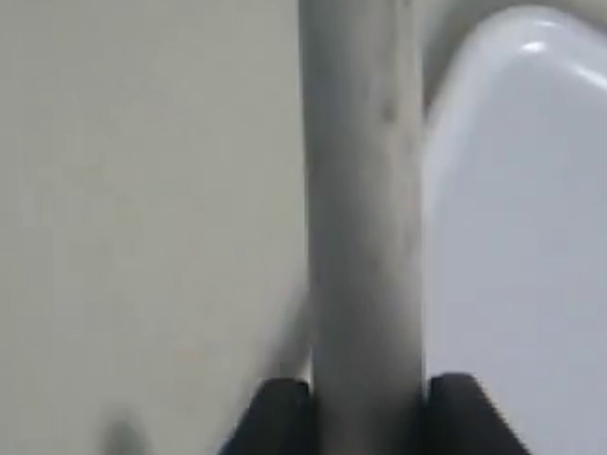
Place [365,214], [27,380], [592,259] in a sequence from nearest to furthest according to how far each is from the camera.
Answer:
[365,214], [27,380], [592,259]

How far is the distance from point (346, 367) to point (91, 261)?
0.218 metres

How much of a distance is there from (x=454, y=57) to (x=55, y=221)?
0.151m

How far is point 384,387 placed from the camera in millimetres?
109

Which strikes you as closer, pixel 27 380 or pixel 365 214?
pixel 365 214

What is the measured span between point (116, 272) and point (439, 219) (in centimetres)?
11.6

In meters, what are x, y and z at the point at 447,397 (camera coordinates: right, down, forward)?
(0.017, 0.020, 0.109)

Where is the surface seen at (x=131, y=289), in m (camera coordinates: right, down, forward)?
(-0.057, 0.021, 0.316)

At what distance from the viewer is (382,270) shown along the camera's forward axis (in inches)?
4.24

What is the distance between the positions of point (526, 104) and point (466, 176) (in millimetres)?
37

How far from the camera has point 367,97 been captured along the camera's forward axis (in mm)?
105

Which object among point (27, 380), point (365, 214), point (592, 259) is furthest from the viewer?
point (592, 259)

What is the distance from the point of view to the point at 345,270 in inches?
4.26

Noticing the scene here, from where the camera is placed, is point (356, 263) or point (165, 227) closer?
point (356, 263)

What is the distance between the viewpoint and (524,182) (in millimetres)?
347

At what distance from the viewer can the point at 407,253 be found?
0.359 feet

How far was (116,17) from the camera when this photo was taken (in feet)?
1.041

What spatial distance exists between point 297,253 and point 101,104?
0.084m

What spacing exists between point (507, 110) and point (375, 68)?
0.252 meters

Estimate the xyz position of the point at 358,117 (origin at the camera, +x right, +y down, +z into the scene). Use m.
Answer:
(0.006, -0.012, 0.105)

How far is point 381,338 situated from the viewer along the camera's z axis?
108 millimetres

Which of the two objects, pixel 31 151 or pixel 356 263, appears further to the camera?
pixel 31 151

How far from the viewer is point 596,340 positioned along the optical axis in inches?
13.90
